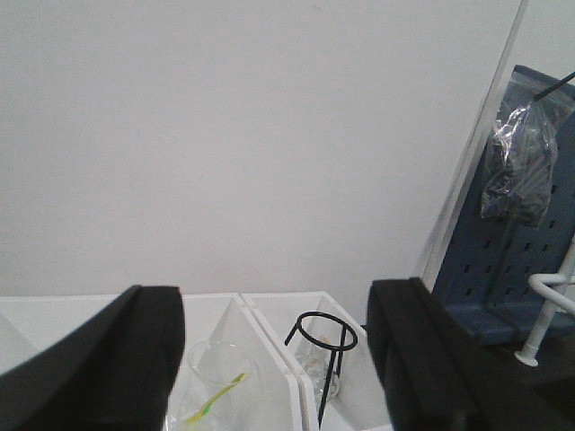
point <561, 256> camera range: 1051 millimeters
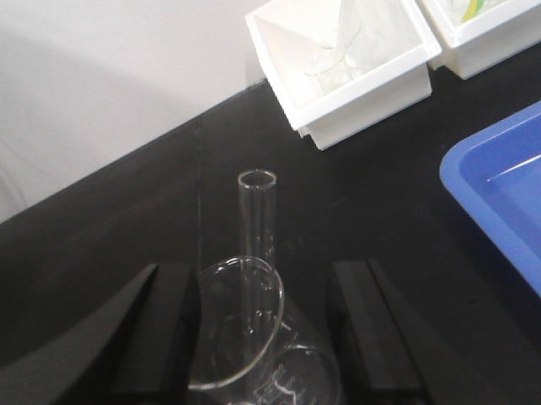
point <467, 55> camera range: 399 millimeters
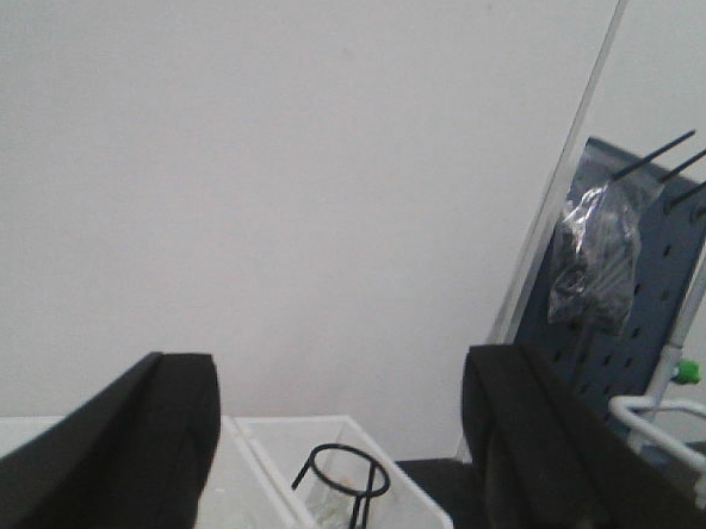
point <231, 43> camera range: 566 millimeters
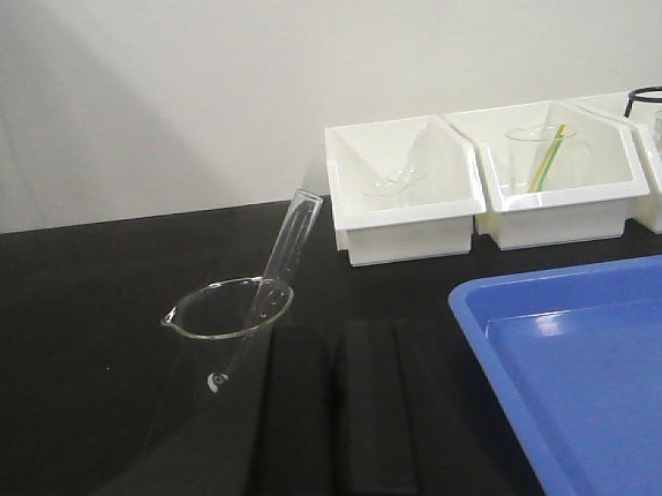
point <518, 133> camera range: 747 millimeters
